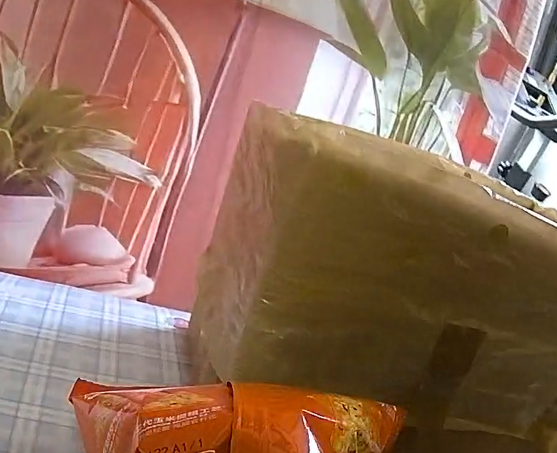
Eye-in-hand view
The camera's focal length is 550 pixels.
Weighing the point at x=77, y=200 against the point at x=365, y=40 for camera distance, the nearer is the point at x=77, y=200.
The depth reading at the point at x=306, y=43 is 25 inches.
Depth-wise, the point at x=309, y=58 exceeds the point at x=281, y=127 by 14 inches.
